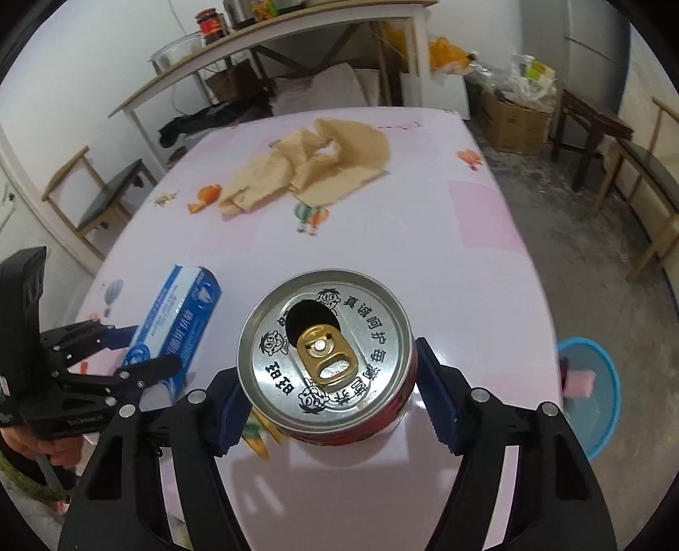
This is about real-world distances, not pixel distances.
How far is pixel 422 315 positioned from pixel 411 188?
14.6 centimetres

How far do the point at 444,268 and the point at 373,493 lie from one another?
0.556ft

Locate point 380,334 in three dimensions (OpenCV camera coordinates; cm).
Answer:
(1.4, 1.7, 8.3)

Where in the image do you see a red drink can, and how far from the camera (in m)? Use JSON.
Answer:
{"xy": [327, 343], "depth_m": 0.082}

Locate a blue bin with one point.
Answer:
[599, 382]

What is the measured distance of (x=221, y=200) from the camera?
28.7 centimetres

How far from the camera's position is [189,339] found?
0.623 ft

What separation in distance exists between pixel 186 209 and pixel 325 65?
1.433m

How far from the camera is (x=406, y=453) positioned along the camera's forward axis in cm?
12.7

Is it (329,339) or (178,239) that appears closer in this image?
(329,339)

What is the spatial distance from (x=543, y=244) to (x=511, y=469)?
0.912m

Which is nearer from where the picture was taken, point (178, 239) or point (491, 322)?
point (491, 322)

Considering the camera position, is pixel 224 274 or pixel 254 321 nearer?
pixel 254 321

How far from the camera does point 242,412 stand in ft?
0.267

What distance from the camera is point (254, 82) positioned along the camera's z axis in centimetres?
134.3

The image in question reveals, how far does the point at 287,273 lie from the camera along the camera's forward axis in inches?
8.81

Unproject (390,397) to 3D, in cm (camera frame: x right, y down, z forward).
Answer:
(1.6, 3.5, 7.1)

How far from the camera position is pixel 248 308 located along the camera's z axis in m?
0.210

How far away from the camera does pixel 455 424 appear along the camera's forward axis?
0.210 ft
